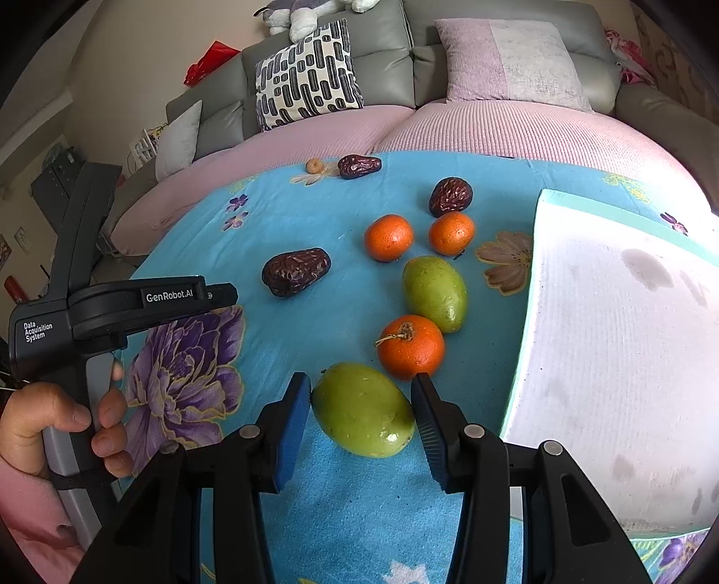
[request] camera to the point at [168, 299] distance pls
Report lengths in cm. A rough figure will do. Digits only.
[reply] 11
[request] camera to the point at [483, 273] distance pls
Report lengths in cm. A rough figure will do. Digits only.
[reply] 18
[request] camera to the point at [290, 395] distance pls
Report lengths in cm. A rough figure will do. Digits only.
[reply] 10
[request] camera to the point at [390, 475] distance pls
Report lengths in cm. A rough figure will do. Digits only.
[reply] 12
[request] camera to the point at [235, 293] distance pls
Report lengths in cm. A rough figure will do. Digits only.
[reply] 21
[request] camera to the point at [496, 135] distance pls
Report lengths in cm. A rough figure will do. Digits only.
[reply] 34
